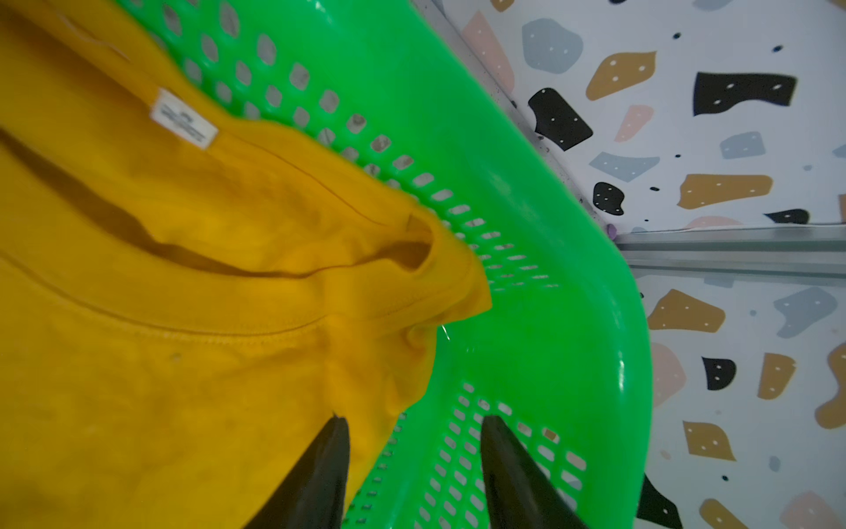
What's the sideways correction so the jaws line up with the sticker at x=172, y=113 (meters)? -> 0.07 meters to the left to line up with the sticker at x=172, y=113.
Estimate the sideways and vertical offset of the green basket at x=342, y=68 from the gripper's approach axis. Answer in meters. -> The in-plane displacement from the gripper axis to the green basket at x=342, y=68 amounts to 0.02 meters to the left and 0.10 meters up.
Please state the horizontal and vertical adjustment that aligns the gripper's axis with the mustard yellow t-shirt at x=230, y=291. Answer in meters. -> In the gripper's own frame, pointing the fingers straight at the mustard yellow t-shirt at x=230, y=291 calls for a shift of 0.07 meters to the left and 0.03 meters up.
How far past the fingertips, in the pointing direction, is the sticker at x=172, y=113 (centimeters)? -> Approx. 3 centimeters.
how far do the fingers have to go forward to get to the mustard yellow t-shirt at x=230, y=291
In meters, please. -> Roughly 0.03 meters.
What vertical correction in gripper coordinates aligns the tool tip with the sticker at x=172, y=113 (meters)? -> The up/down move of the end effector in its own frame that lines it up with the sticker at x=172, y=113 is 0.09 meters up.
